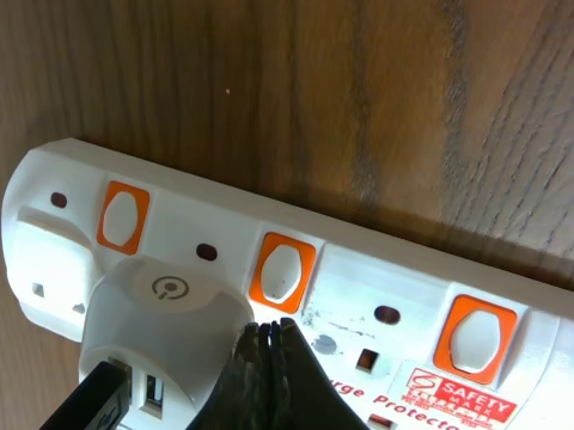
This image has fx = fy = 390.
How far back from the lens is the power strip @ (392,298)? 10.8 cm
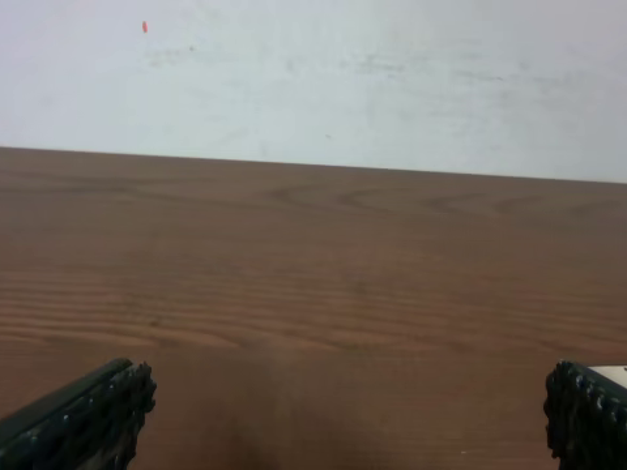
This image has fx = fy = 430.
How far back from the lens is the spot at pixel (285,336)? 33.4 cm
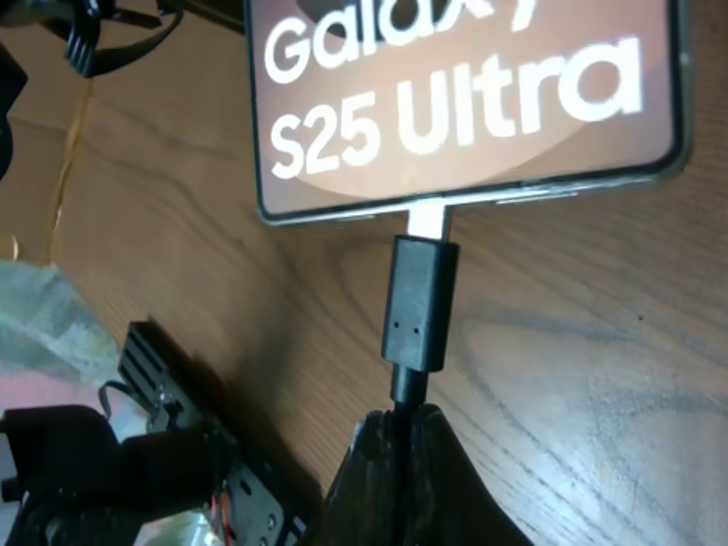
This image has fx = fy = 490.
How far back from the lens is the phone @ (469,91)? 7.4 cm
